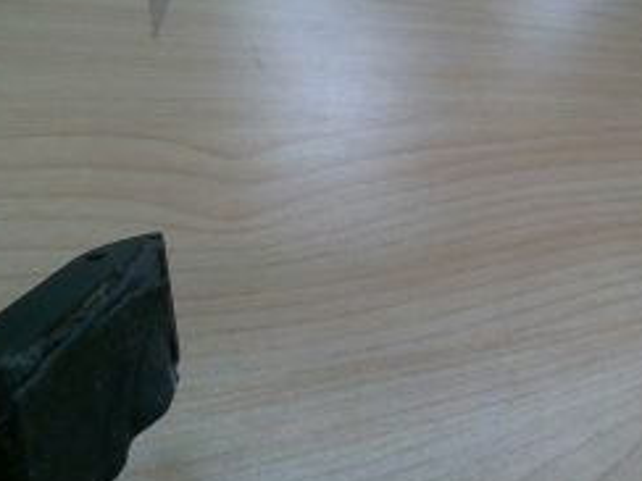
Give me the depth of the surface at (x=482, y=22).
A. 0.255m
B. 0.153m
A
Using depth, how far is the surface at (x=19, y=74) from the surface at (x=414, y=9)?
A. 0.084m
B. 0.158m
B
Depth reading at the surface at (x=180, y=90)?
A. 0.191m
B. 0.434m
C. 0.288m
A
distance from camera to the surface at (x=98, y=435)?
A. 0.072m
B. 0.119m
A
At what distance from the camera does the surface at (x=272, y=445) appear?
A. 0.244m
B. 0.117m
B
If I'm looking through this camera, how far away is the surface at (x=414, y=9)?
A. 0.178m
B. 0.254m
B
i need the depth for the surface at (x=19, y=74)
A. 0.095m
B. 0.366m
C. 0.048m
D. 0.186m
D
